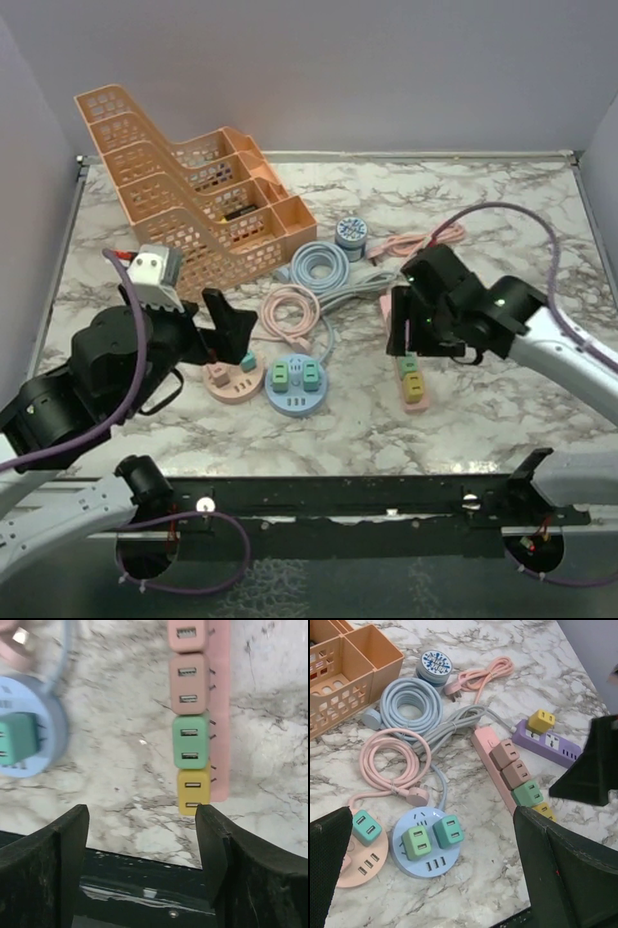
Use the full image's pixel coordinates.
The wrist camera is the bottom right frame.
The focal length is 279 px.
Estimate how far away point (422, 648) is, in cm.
61.5
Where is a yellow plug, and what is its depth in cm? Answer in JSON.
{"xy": [541, 721], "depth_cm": 55.6}
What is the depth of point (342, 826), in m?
0.134
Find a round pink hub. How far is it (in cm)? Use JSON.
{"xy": [361, 866], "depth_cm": 37.9}
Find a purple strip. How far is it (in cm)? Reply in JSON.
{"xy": [557, 745], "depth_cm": 60.0}
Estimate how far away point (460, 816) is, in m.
0.492
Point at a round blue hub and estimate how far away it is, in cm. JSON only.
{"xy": [426, 866], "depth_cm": 40.8}
